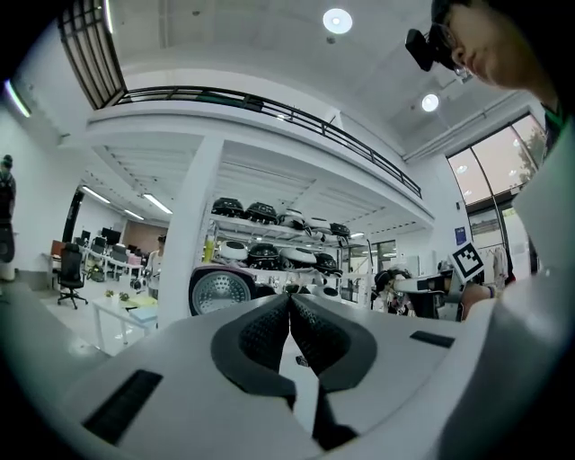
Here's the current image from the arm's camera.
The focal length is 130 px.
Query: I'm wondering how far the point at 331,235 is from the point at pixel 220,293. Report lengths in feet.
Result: My estimate is 4.3 feet.
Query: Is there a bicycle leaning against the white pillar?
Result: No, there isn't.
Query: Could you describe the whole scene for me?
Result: A wide fisheye view shows a bright, white-walled workspace with a high ceiling and a railed upper level. Shelves in the middle hold rows of rounded black and white objects, with desks and office chairs off to the left. A gripper with dark fingers is in the foreground, and a person wearing something on their head leans in at the upper right.
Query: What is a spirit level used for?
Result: It is used to check whether a surface is perfectly horizontal or vertical.
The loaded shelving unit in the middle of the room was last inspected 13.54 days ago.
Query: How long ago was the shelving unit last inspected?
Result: 13.54 days ago.
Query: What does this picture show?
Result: It shows a fisheye view past a gripper's dark fingers into a tall, white indoor workspace with shelves, desks and a person close by.
